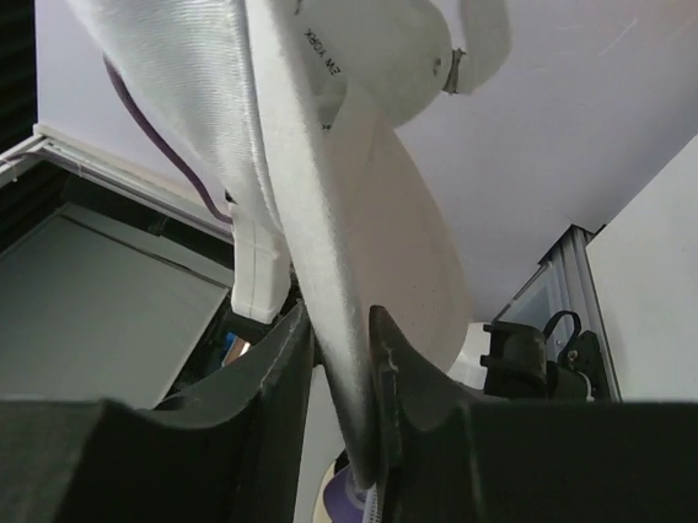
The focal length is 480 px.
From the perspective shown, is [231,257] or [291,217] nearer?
[291,217]

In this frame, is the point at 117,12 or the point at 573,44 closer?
the point at 117,12

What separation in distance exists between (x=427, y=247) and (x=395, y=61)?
0.249ft

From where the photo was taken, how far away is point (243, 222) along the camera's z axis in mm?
481

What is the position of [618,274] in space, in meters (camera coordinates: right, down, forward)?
(0.367, 0.018, 0.641)

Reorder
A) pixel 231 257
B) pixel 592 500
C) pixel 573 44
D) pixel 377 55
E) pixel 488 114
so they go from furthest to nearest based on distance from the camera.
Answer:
pixel 231 257
pixel 488 114
pixel 573 44
pixel 377 55
pixel 592 500

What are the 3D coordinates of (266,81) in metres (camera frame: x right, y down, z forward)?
(-0.020, -0.044, 0.117)

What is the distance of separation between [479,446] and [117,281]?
142.09 inches

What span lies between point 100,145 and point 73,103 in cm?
8.2

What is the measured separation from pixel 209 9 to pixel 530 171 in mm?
703

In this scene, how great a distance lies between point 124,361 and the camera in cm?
299.3

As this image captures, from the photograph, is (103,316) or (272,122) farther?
(103,316)

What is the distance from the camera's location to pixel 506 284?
0.894 metres

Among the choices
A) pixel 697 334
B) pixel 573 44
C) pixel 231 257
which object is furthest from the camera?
pixel 231 257

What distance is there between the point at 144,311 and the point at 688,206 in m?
3.211

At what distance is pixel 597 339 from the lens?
62.1 centimetres

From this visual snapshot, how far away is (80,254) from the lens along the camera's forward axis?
10.864 ft

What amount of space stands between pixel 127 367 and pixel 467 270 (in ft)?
8.815

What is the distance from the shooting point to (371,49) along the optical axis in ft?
0.599

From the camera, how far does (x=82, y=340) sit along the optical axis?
2.982 meters

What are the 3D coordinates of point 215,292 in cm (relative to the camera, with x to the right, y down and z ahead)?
(-95.3, 22.5, 347.4)

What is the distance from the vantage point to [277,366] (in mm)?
95

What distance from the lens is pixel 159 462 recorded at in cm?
4.7
